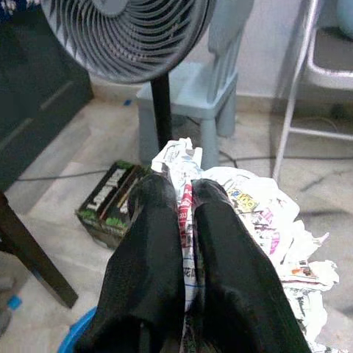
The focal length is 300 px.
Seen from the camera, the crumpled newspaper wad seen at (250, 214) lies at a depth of 10.5 centimeters.
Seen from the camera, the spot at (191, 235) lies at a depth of 7.6 centimeters.
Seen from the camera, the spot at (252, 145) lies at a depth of 113.5 centimeters.
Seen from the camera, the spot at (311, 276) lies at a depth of 9.7 centimeters.
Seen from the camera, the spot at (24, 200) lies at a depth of 102.2 centimeters.
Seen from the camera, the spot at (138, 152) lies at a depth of 115.3 centimeters.
